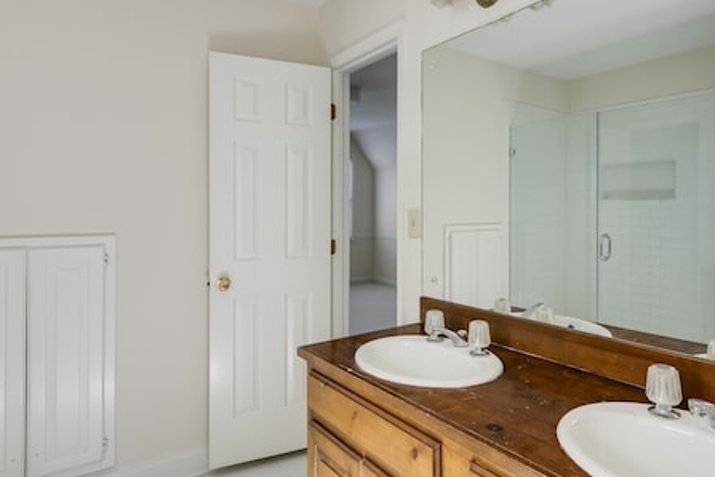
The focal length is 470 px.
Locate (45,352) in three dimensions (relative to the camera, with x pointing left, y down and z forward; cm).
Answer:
(123, 45, 203)

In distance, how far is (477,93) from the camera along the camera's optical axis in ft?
5.30

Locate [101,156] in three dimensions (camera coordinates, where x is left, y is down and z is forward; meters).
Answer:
(1.08, -0.36, 2.09)

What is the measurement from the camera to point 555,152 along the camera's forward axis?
138cm

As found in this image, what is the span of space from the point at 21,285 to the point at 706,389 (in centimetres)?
229

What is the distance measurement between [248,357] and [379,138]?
16.9 ft

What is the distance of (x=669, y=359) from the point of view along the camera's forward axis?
1.05 metres

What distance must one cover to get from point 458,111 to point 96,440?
2.02 m

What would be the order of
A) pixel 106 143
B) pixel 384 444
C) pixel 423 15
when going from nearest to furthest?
pixel 384 444 → pixel 423 15 → pixel 106 143

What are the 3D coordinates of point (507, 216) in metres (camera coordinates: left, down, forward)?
(-0.52, -0.08, 1.56)

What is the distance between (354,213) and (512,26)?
626 cm

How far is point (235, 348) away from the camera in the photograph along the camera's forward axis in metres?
2.34

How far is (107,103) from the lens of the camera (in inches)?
82.2

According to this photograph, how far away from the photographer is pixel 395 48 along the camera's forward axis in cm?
202

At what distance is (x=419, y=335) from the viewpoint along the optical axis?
64.7 inches

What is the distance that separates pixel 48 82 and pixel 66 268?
0.75 m

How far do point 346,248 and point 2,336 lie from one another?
1479mm

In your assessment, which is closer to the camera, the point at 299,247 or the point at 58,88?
the point at 58,88

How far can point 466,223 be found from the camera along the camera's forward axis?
1.71 m

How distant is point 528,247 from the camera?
4.94 ft

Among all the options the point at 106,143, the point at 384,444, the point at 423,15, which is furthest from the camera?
the point at 106,143

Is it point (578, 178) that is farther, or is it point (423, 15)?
point (423, 15)

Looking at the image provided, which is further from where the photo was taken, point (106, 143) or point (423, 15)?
point (106, 143)
